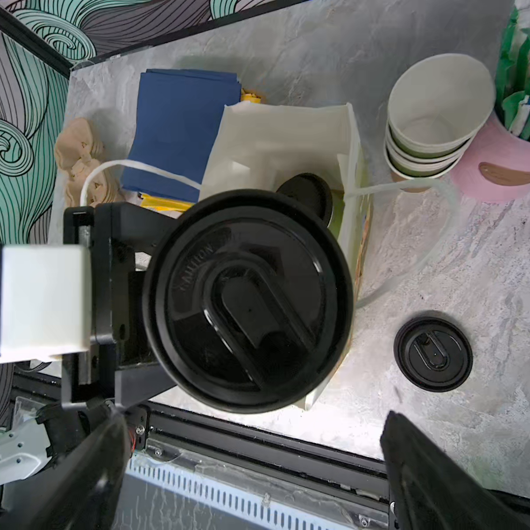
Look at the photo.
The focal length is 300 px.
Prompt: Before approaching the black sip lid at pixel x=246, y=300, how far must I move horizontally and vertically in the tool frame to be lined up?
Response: 1 mm to the left; 23 mm up.

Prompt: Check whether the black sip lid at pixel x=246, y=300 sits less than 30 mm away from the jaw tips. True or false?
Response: False.

